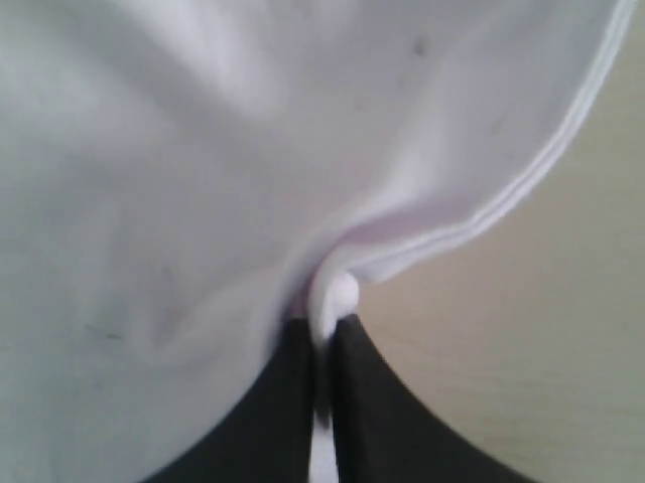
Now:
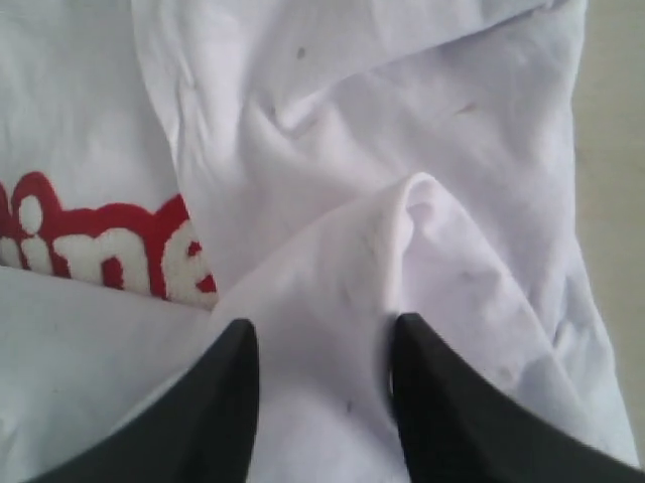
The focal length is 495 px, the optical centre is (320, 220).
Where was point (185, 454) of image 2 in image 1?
on the gripper
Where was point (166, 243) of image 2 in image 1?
out of view
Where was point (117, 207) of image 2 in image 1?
out of view
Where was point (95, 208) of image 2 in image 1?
out of view
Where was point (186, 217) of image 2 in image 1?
out of view
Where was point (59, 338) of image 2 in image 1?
out of view
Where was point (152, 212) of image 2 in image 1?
out of view
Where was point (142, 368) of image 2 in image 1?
out of view
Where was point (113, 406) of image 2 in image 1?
out of view
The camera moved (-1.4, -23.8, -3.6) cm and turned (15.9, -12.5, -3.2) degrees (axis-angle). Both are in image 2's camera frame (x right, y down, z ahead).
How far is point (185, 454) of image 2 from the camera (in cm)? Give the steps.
In image 1: it moves with the camera, so can't triangulate
Estimated depth ~ 6.4 cm
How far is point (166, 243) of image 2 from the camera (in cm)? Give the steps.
In image 1: out of view, so can't triangulate
Estimated depth ~ 21.6 cm
